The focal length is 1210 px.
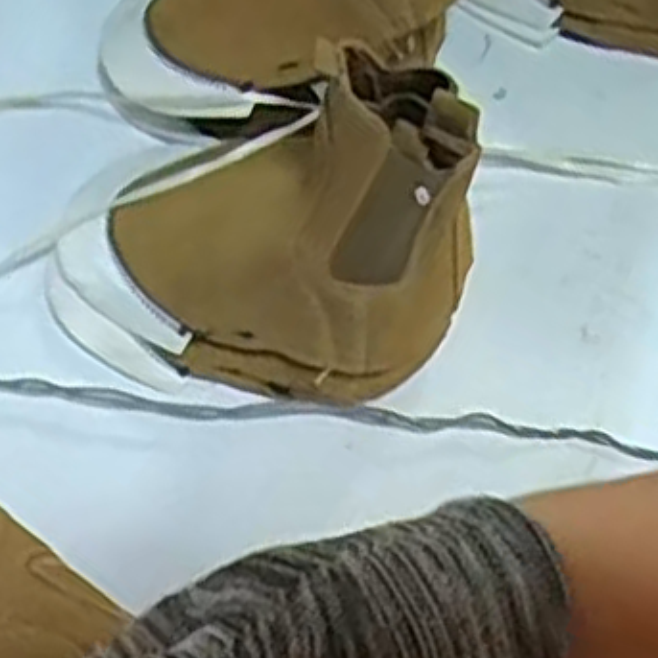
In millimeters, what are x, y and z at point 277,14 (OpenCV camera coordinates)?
(-32, -189, 754)

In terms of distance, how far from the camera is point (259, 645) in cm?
25.7

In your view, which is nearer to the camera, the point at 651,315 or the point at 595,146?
the point at 651,315

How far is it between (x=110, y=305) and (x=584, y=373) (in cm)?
29.3

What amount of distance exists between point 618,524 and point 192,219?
446mm

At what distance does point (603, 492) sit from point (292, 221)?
0.382 metres

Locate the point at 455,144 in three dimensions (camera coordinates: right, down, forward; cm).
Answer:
(6.3, -9.1, 62.1)

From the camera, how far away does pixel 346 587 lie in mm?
272

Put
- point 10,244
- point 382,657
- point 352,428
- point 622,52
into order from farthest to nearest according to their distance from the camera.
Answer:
1. point 622,52
2. point 10,244
3. point 352,428
4. point 382,657

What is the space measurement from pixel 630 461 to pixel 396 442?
0.135 m

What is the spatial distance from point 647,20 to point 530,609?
2.110 feet

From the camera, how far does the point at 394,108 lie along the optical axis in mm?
665

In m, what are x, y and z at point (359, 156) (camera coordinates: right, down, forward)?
(0.015, -0.087, 0.629)

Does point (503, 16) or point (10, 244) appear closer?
point (10, 244)

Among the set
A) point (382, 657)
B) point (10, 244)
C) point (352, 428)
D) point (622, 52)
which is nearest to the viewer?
point (382, 657)

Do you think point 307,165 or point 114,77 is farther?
point 114,77

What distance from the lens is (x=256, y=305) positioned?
0.686 metres

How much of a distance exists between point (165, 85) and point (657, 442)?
0.377 metres

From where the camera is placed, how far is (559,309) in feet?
2.498

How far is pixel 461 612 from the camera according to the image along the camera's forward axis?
28.3cm

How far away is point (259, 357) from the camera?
2.308 ft

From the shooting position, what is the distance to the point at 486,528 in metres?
0.300

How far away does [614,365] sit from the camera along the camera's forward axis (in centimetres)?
74.9
